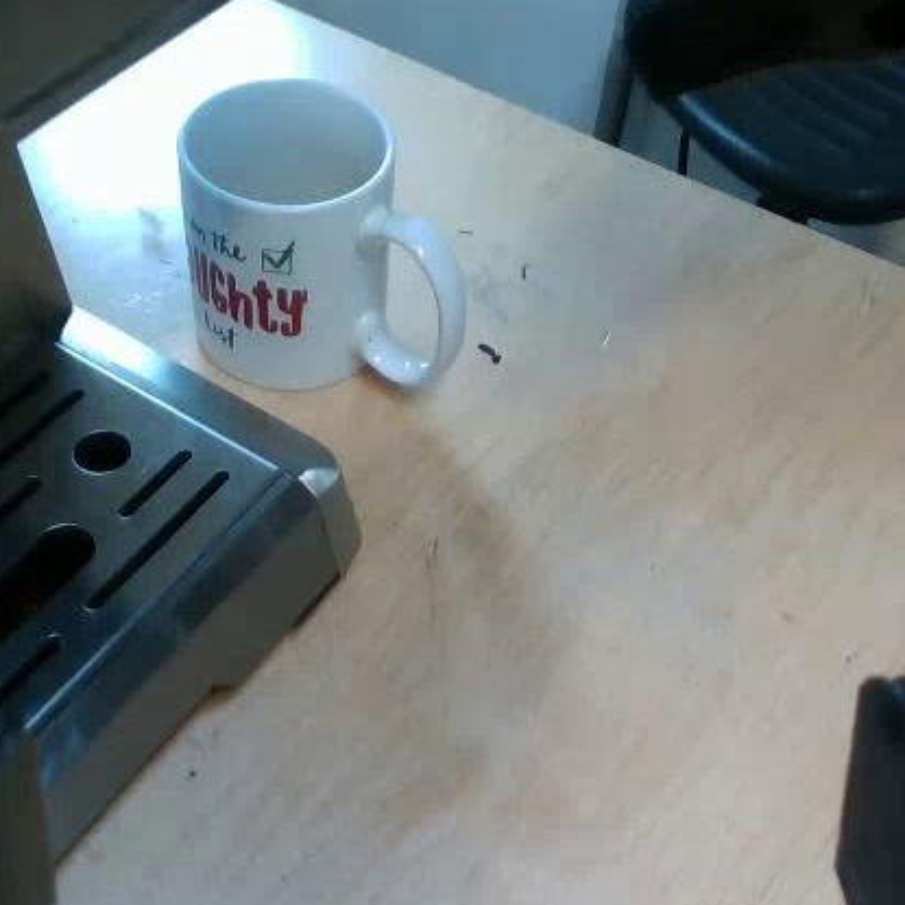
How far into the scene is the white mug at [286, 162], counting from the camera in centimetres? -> 53.9 centimetres
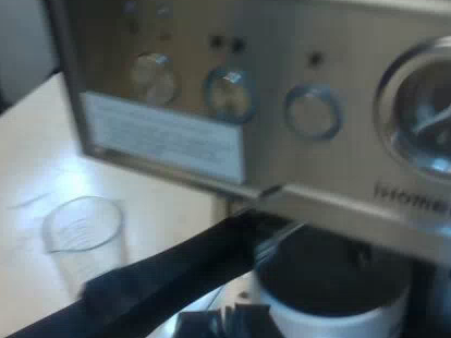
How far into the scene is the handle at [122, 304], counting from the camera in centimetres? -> 25.8 centimetres
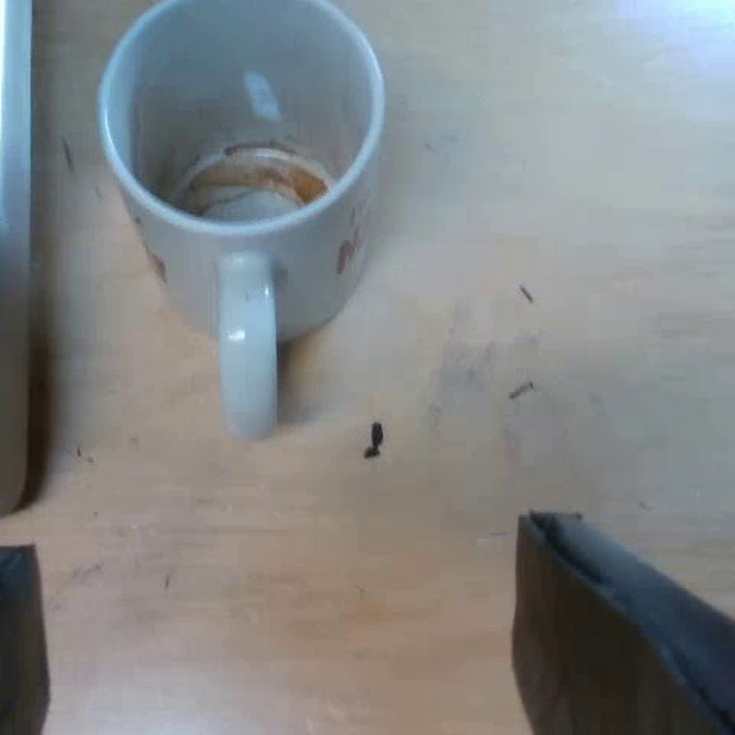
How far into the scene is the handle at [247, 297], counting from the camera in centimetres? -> 26.1 centimetres
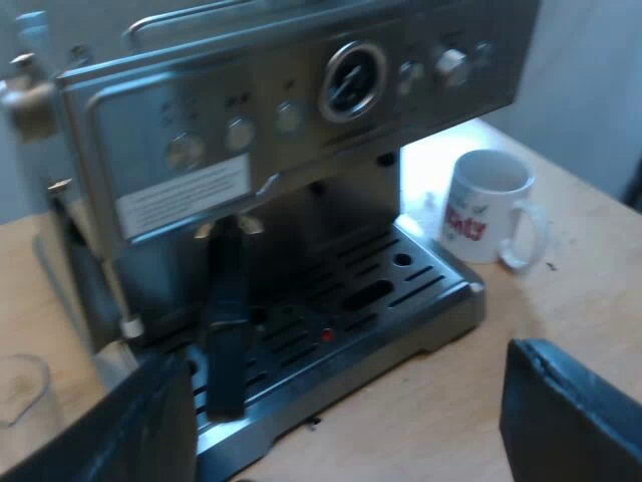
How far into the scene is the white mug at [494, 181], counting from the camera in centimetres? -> 66.1 centimetres
